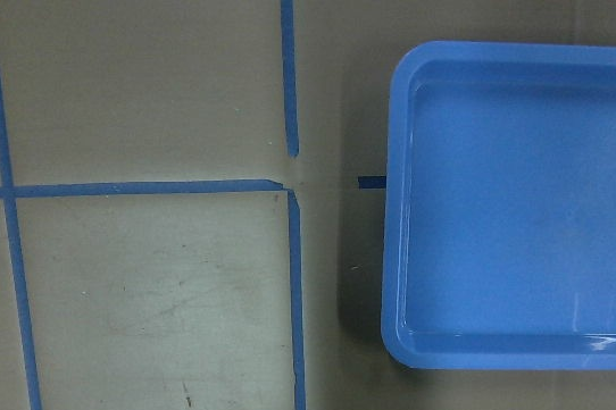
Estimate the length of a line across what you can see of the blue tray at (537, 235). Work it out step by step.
Actual size ≈ 26.5 cm
Edge pixels: (535, 45), (535, 368)
Apparent size = 368 - 45 = 323 px
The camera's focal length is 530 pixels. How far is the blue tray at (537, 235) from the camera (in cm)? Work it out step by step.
Depth = focal length · actual size / apparent size = 530 · 26.5 / 323 = 43.5 cm
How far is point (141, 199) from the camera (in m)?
0.451
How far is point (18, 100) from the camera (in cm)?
43.2
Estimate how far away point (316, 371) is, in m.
0.484
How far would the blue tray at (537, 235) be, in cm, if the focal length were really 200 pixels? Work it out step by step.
Depth = focal length · actual size / apparent size = 200 · 26.5 / 323 = 16.4 cm
